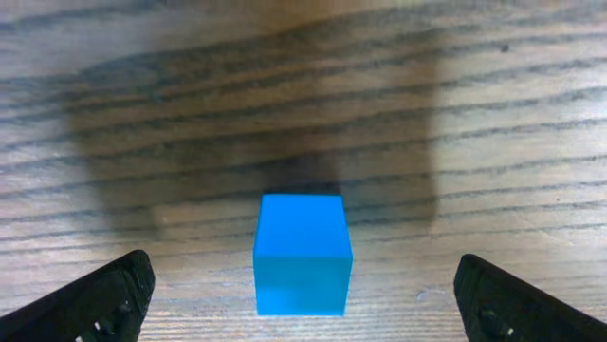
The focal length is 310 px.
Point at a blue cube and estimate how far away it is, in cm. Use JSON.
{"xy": [302, 252], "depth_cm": 8.0}
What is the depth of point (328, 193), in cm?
10.0
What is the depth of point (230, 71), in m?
0.079
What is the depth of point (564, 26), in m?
0.075
